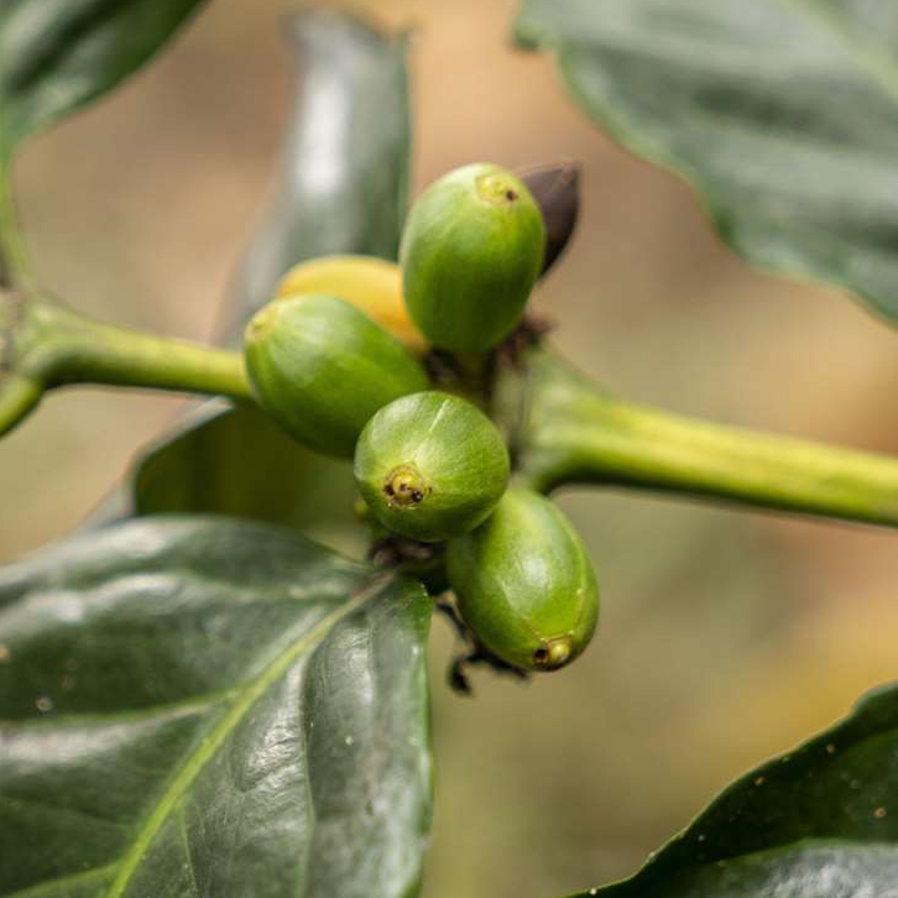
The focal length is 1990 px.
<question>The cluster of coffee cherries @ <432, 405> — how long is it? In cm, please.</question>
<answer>3.5 cm</answer>
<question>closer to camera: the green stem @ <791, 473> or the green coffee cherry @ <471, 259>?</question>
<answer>the green coffee cherry</answer>
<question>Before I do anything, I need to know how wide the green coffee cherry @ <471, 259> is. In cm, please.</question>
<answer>1.0 cm</answer>
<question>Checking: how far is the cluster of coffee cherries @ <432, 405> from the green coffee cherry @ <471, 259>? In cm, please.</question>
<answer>1.2 cm</answer>
